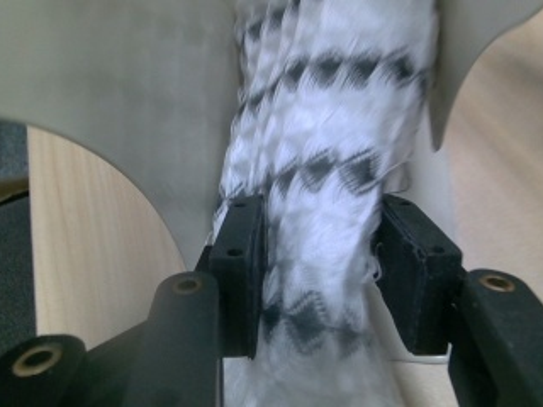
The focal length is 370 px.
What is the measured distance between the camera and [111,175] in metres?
0.175

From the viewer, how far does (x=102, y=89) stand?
3.17 inches

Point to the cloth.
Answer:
[326, 128]

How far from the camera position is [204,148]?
4.07 inches

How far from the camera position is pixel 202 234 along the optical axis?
105 millimetres

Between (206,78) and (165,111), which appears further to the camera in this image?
(206,78)

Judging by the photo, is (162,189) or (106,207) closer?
(162,189)

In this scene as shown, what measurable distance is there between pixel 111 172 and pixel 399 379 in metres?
0.148

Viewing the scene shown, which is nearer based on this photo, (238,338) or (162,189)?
(238,338)

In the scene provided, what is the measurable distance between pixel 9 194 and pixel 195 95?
29.6 centimetres

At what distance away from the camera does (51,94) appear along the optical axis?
0.067m

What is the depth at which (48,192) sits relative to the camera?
6.97 inches

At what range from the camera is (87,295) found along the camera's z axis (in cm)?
14.7

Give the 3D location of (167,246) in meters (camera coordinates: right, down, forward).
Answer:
(-0.042, 0.018, 0.151)

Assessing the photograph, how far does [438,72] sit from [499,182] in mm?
72

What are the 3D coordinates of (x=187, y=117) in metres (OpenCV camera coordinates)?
(-0.026, -0.026, 0.114)

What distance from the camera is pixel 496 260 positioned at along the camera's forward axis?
12.3cm
